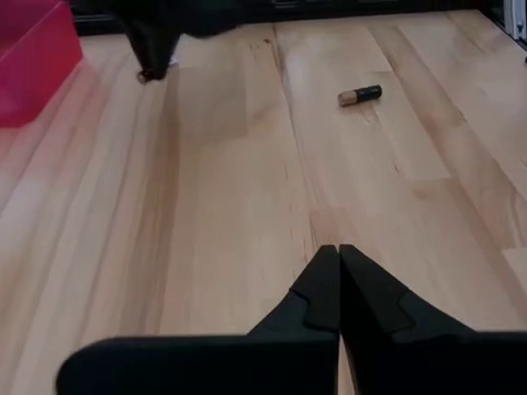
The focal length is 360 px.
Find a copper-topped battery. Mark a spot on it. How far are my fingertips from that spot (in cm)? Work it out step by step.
Where the fingertips would meet: at (341, 262), depth ~ 11.0 cm
Copper-topped battery: at (361, 94), depth ~ 39.2 cm
Ahead = object depth - fingertip depth = 39.2 - 11.0 = 28.2 cm
Right of the fingertips ~ 4.8 cm
Down from the fingertips ~ -13.6 cm
Straight-line distance = sqrt(ahead**2 + right**2 + down**2) = sqrt(28.2**2 + 4.8**2 + (-13.6)**2) = 31.7 cm
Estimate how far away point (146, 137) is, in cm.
35.9
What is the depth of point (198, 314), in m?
0.238
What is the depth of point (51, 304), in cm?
24.2
